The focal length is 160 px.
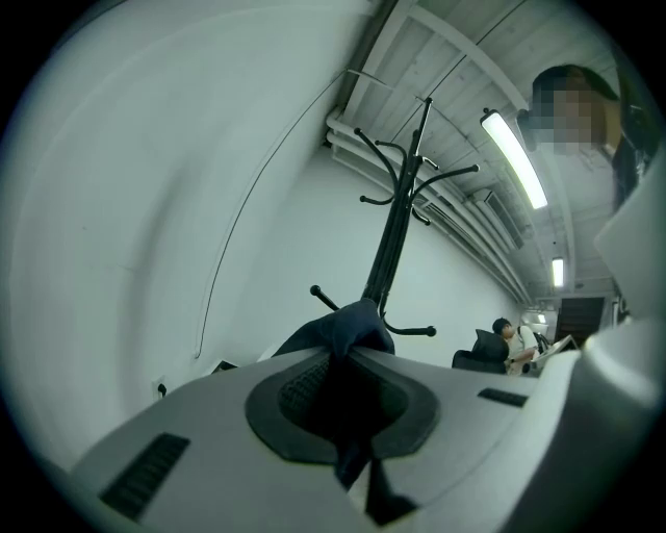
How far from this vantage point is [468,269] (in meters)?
2.18

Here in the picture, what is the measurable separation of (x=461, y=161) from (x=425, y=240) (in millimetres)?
1096

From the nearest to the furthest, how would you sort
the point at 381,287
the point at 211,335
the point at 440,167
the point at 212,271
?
the point at 381,287 → the point at 212,271 → the point at 211,335 → the point at 440,167

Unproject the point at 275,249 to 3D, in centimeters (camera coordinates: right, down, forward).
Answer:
(-58.0, -17.1, 146.7)

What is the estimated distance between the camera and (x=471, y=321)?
83.72 inches

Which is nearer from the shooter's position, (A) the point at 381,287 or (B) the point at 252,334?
(A) the point at 381,287

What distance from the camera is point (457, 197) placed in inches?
62.31

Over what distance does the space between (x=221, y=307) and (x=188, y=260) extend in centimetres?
60.8

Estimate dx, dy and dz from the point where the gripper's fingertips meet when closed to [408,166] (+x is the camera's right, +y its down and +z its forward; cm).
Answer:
(22.0, -36.7, 30.3)

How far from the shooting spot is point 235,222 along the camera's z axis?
735mm

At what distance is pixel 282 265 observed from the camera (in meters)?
1.47

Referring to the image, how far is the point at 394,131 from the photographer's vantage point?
1.37 meters

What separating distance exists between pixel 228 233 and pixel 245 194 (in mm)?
218

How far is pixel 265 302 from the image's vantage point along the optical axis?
4.617 feet

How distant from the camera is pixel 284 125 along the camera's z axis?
654mm

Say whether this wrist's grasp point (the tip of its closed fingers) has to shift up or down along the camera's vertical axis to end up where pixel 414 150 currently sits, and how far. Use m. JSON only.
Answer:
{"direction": "up", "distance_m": 0.451}

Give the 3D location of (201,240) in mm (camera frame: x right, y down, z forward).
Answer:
(-525, -102, 505)

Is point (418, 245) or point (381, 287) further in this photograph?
point (418, 245)

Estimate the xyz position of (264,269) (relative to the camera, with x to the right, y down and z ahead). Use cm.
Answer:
(-67.0, 2.1, 142.8)

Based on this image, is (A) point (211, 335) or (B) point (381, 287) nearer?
(B) point (381, 287)

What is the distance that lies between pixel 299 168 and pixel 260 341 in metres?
1.75

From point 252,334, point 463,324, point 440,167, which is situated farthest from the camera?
point 463,324

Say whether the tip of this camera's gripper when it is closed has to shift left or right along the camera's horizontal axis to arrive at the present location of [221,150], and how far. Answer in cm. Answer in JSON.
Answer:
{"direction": "left", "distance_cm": 38.0}

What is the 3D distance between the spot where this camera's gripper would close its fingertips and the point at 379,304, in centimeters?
24.4

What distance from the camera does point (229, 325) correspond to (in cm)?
124.4

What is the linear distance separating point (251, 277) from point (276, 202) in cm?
73.0

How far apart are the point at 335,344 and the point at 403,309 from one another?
192.3 cm
